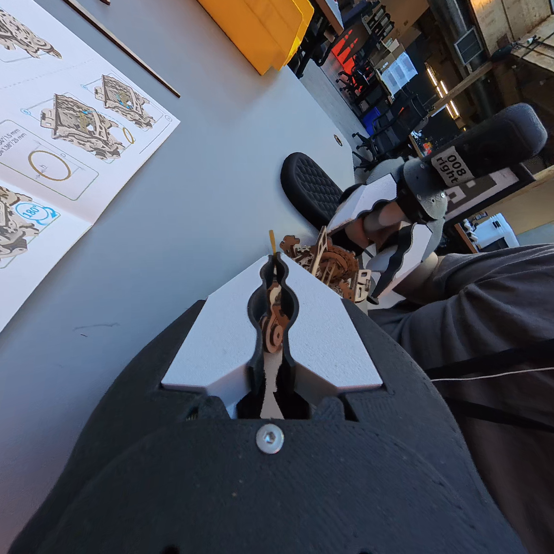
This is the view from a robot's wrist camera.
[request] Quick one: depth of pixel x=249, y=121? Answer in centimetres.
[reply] 32.4 centimetres
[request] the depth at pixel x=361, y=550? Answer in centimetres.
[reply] 3.7 centimetres
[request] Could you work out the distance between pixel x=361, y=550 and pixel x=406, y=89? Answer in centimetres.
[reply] 498.1 centimetres
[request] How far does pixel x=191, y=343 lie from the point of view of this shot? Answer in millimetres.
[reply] 77 millimetres
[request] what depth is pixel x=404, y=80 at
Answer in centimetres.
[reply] 486.4 centimetres
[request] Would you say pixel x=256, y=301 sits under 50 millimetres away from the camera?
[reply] No
